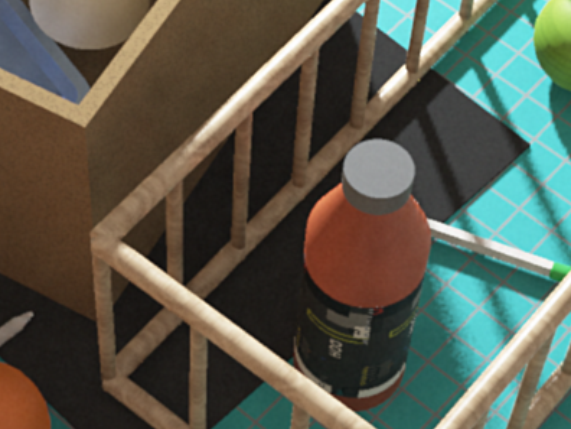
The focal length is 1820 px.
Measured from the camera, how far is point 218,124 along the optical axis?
0.82 meters

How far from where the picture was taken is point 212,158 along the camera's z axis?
97.6cm

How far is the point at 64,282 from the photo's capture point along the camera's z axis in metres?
0.91

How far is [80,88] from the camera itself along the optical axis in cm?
96.2

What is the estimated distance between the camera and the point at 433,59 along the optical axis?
100.9cm

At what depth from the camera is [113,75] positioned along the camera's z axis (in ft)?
2.60
